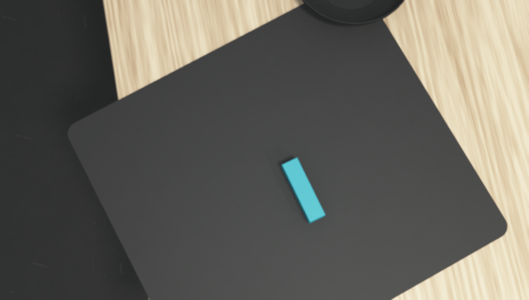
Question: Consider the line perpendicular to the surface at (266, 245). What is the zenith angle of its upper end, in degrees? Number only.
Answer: 0

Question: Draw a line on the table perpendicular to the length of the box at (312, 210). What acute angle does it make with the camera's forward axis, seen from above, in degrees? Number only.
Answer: 65

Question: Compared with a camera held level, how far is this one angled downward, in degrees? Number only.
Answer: 79

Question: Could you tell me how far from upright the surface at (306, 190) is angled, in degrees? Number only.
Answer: 90

